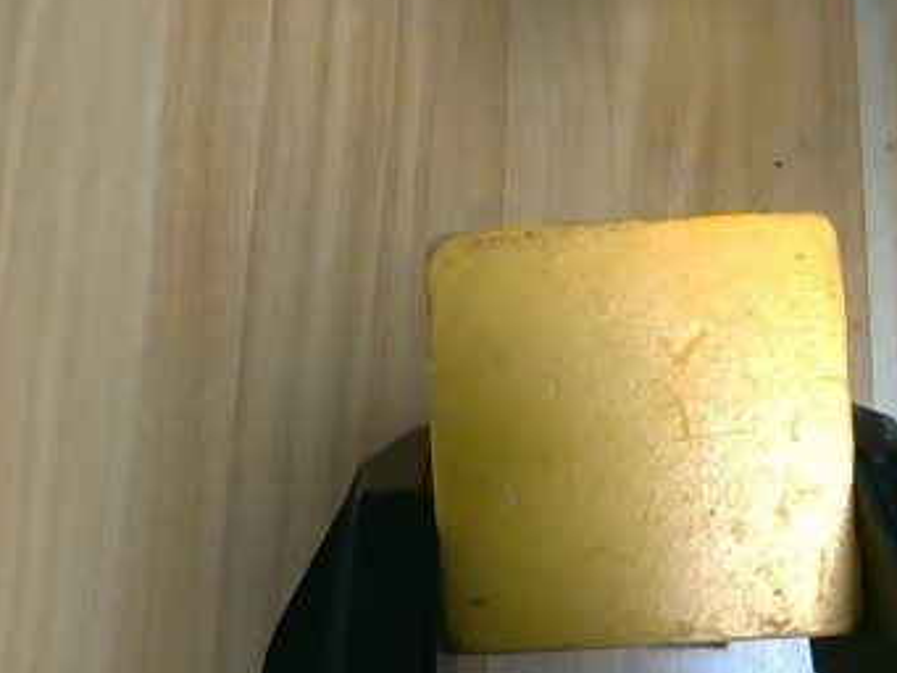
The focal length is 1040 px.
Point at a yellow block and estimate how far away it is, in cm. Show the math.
Pixel: (645, 406)
Edges: (432, 445), (852, 421)
Size in pixels = sqrt((852 - 432)**2 + (445 - 421)**2) = 421 px
Actual size ~ 4.0 cm
Distance from the camera = focal length * actual size / size in pixels = 1040 * 4.0 / 421 = 9.9 cm
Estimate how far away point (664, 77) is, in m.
0.239
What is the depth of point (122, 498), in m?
0.228
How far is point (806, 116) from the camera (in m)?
0.235
